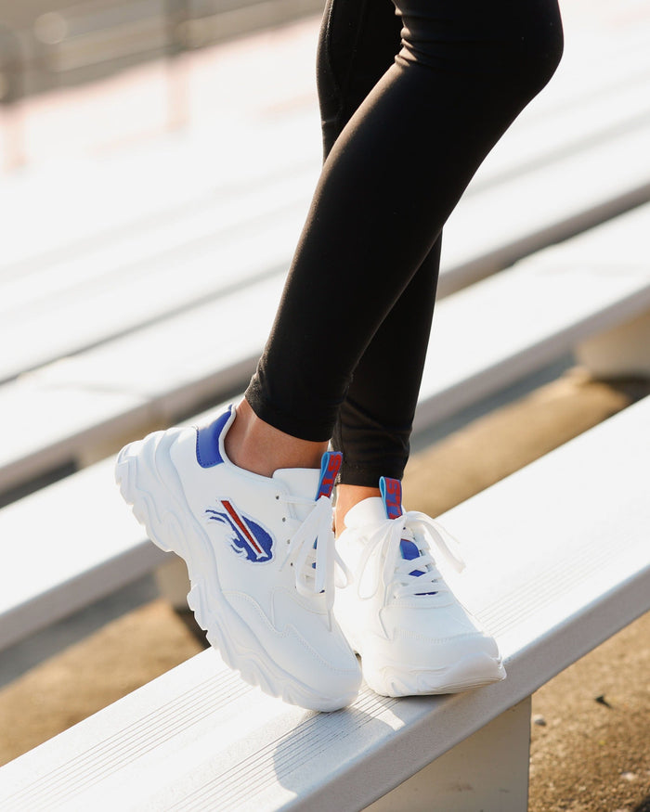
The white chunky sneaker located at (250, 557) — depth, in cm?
Close to 129.5 centimeters.
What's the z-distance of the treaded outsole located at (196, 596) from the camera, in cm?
129.7 centimeters or so.
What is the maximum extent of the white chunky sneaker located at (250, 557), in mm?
About 259 millimeters, I think.
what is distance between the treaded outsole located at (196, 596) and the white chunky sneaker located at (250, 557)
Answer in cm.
Best guess: 5.3 centimeters.
